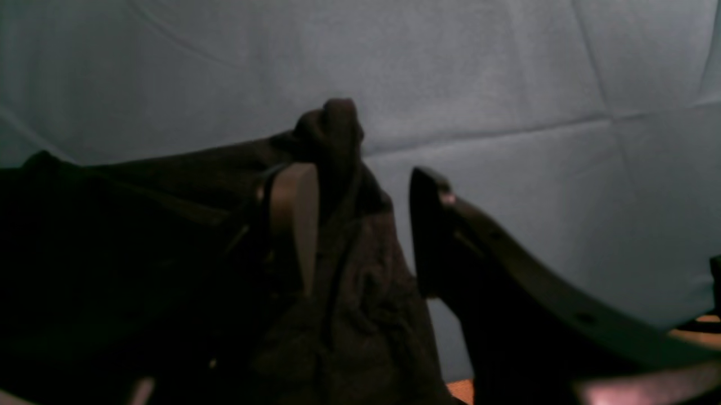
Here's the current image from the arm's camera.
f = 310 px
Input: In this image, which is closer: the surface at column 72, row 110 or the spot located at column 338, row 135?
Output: the spot located at column 338, row 135
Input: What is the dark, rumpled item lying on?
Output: It is lying on a creased grey-blue sheet.
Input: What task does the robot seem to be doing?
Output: Handling or folding cloth
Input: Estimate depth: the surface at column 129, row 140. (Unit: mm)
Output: roughly 232 mm
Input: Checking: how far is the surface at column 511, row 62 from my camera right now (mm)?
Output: roughly 261 mm
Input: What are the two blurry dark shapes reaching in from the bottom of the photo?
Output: The gripper's fingers
